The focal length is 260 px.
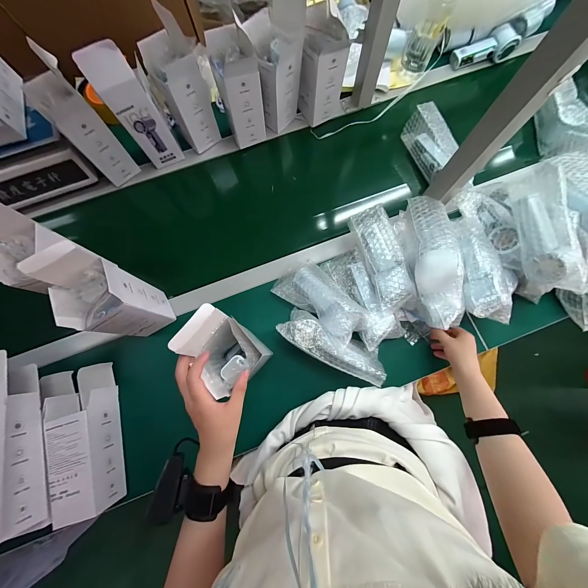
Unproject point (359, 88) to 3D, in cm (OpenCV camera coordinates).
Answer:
(15.5, -48.7, 61.7)

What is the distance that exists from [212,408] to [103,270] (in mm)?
255

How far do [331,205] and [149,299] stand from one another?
2.477ft

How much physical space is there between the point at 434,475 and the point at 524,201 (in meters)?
0.456

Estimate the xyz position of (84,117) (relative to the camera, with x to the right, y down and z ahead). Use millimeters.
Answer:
(-385, -325, 478)

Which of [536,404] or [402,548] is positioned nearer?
[402,548]

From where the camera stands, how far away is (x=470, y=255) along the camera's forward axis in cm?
48.0

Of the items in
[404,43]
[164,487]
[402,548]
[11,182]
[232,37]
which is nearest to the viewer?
[402,548]

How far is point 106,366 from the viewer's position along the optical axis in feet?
1.669

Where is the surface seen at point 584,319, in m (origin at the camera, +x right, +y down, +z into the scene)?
(0.559, 0.050, 0.501)

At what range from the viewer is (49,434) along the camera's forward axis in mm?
434

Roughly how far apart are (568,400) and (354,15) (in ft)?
5.568

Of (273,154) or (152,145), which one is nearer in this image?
(152,145)

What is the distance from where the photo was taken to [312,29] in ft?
1.588

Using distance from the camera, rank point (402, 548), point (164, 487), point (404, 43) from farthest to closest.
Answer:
point (404, 43)
point (164, 487)
point (402, 548)

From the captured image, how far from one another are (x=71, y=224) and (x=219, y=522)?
2.733 ft

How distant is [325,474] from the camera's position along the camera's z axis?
30.2cm

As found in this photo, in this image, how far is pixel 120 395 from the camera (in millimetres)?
517

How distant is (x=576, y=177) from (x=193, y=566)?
2.754 feet

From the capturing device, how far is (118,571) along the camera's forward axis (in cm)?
132.1

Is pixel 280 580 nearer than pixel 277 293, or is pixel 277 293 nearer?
pixel 280 580

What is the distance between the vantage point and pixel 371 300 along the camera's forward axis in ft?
1.655

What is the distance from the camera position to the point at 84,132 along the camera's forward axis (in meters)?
0.494
